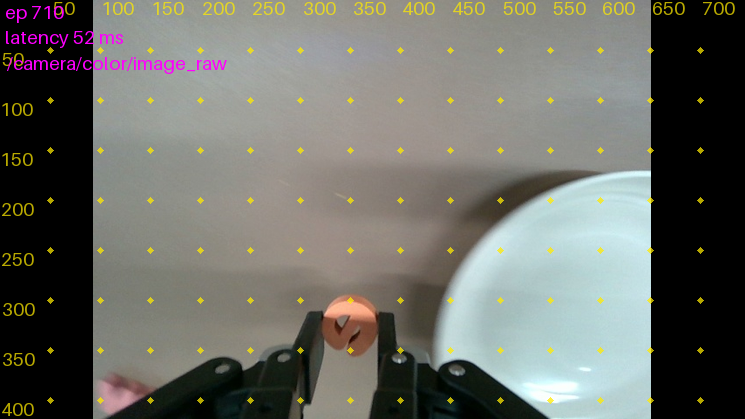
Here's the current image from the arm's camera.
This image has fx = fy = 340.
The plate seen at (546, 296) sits 20.7 cm from the camera.
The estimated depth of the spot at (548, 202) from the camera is 18.1 cm.
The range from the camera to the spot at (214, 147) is 18.9 cm.
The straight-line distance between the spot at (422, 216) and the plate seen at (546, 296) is 9.3 cm.
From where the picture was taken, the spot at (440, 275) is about 20.7 cm away.
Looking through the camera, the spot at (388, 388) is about 9.8 cm away.
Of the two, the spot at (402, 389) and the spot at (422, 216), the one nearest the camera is the spot at (402, 389).
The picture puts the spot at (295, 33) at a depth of 17.6 cm.
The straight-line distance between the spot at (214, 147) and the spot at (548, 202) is 18.7 cm.
